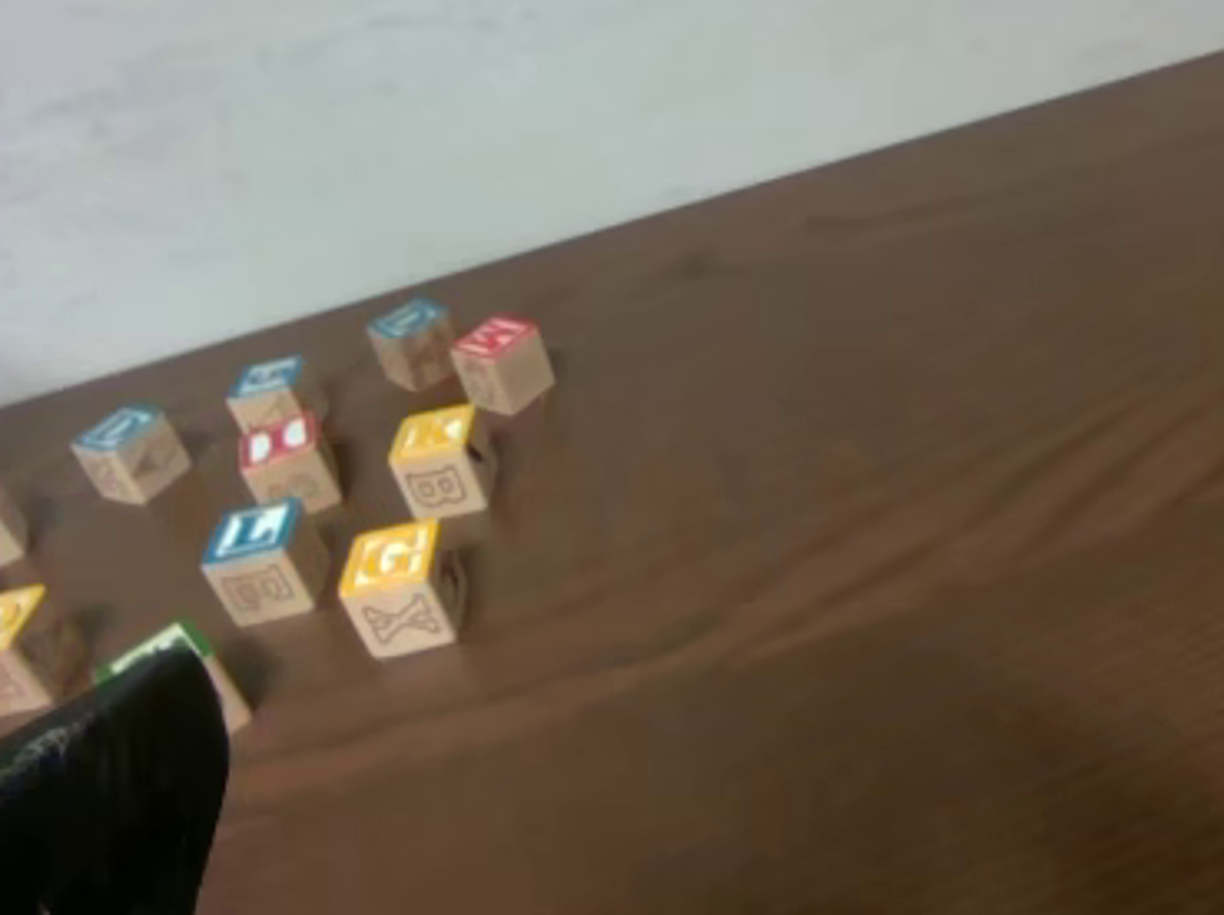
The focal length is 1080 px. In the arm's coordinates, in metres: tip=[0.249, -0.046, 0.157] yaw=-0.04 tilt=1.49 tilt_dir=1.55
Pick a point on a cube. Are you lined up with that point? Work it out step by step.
Cube: at (263, 561)
Spot straight below the gripper: below the picture
Offset right in the picture ≈ -0.198 m
Offset up in the picture ≈ 0.220 m
Picture right, in the arm's axes = (cos(yaw), sin(yaw)) = (cos(-0.04), sin(-0.04)) = (0.999, -0.040)
Picture up, in the arm's axes = (-sin(yaw), cos(yaw)) = (0.040, 0.999)
Move = offset right × picture right + offset up × picture up = -0.198 × (0.999, -0.040) + 0.220 × (0.040, 0.999) = (-0.189, 0.228) m
New position = tip + move = (0.249, -0.046) + (-0.189, 0.228) = (0.060, 0.182) m
Length of the move = √((-0.189)² + 0.228²) = 0.296 m
Lined up (within 0.02 m)? 0.296 ≥ 0.02, so no
